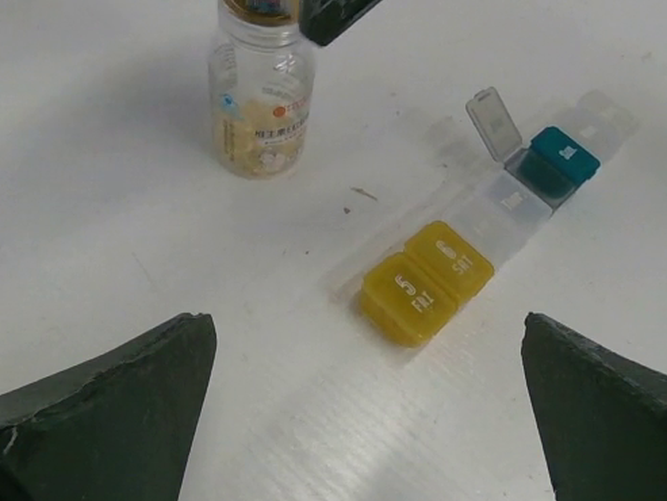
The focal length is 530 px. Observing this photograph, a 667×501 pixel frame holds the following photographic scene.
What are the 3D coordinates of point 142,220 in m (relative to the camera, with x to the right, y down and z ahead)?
(-0.094, -0.015, 0.269)

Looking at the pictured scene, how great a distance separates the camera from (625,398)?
85 millimetres

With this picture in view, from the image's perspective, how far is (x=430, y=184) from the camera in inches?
12.19

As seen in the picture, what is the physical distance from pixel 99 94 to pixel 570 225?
0.283m

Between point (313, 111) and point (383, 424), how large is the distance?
190mm

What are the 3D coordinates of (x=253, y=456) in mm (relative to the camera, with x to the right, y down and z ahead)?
(-33, 85, 218)

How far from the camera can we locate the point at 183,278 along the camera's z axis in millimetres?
255

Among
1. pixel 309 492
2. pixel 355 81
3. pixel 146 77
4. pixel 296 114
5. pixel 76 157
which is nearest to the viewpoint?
pixel 309 492

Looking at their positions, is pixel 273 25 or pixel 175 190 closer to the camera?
pixel 273 25

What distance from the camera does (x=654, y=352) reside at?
272 millimetres

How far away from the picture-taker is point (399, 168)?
312 mm

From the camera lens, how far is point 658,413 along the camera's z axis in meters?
0.076

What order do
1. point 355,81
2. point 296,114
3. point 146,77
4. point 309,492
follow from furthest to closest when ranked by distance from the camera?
1. point 355,81
2. point 146,77
3. point 296,114
4. point 309,492

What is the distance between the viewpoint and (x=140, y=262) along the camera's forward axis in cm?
25.7

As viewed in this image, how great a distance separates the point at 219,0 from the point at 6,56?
0.164m

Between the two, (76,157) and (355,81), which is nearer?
(76,157)

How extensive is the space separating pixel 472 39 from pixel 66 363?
1.107 feet

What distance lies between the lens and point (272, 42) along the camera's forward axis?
224 mm

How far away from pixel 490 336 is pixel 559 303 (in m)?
0.048

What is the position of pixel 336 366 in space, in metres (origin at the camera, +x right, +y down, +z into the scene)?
(0.001, 0.053, 0.243)

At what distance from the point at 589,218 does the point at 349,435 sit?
7.86 inches

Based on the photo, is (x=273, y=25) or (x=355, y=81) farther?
(x=355, y=81)

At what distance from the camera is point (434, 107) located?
34.5 cm
